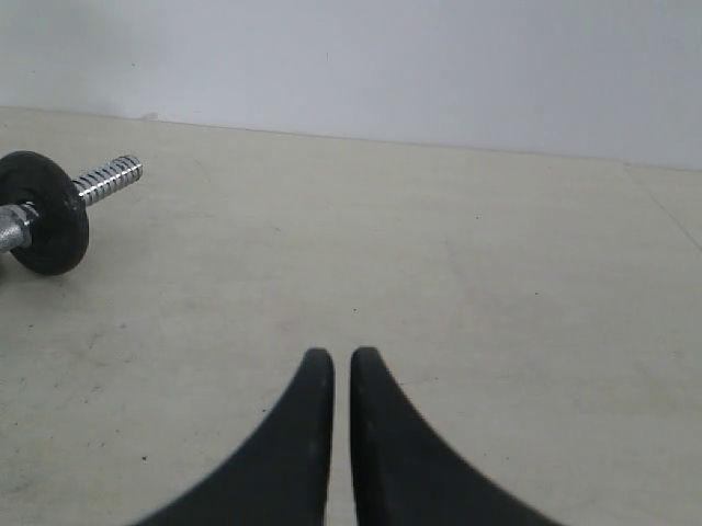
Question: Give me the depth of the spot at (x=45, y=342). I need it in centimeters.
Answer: About 35.7 cm

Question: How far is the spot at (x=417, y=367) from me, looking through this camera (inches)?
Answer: About 14.4 in

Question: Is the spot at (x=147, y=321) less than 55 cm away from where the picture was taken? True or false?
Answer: True

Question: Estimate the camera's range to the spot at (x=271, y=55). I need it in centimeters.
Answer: About 61.3 cm

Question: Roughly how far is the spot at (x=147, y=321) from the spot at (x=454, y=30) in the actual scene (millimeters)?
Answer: About 436 mm

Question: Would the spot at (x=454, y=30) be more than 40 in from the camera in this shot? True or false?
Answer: False

